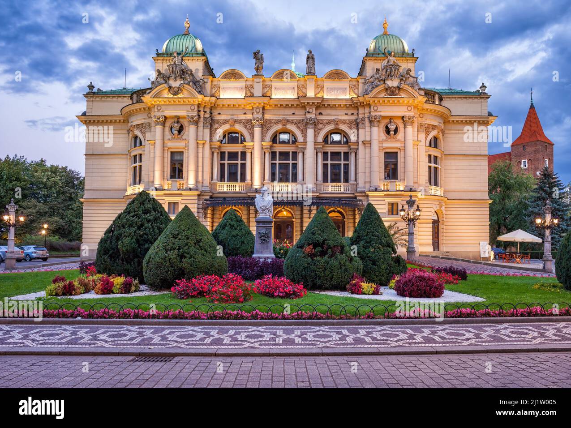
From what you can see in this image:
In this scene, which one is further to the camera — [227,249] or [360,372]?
[227,249]

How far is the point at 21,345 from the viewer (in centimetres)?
750

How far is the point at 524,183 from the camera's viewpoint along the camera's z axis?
49.7 meters

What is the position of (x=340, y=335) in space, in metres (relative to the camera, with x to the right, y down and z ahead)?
(1.19, 2.64, 8.36)

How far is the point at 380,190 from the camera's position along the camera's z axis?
3458 centimetres

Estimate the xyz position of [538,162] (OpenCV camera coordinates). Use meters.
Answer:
(47.28, -9.58, 71.75)

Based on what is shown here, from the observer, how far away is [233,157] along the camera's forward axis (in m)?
37.6

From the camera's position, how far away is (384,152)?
35827mm

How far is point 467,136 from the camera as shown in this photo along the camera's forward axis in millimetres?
39216

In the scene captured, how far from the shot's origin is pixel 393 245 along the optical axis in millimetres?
15626

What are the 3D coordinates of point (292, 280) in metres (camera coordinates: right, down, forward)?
(0.25, 2.43, 14.19)

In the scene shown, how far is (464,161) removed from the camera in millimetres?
39249

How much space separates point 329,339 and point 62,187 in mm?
55650

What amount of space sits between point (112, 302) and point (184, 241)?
10.2 feet

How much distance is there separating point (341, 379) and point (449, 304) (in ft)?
21.5

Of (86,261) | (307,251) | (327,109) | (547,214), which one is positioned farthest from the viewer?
(327,109)

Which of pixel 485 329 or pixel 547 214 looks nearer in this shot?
pixel 485 329

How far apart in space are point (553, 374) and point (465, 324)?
11.3 feet

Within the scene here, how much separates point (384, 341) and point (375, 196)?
27548 millimetres

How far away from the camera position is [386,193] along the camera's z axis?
34266mm

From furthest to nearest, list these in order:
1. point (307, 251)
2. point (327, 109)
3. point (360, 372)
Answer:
point (327, 109) > point (307, 251) > point (360, 372)

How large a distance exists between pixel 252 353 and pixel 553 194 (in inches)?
1800

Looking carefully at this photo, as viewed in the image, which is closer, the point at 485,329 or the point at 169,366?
the point at 169,366
